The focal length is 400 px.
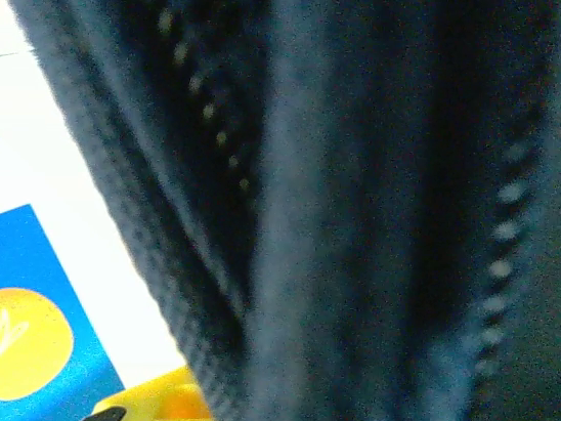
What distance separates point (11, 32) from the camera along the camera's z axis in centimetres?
60.9

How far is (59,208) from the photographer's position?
657mm

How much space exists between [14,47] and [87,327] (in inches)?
18.46

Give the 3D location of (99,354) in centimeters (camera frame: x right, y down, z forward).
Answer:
(-29.2, 23.4, 63.6)

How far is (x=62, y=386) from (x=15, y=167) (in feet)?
1.165

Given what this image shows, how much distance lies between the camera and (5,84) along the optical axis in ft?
2.157

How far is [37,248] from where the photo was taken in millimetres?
628

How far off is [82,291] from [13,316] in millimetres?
100

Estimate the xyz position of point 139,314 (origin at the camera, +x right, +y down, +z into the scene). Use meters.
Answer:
(-0.242, 0.179, 0.680)

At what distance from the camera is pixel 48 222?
64.4 centimetres

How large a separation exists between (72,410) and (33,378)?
7.6cm

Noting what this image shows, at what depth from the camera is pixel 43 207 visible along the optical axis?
0.645 m

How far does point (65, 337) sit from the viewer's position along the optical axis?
2.027 ft

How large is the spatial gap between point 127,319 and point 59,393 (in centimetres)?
14.4

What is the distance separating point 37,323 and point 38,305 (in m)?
0.026

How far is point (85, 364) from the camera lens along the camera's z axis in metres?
0.623

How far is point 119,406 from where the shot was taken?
0.064 meters

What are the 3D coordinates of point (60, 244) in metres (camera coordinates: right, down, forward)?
(-0.359, 0.055, 0.645)
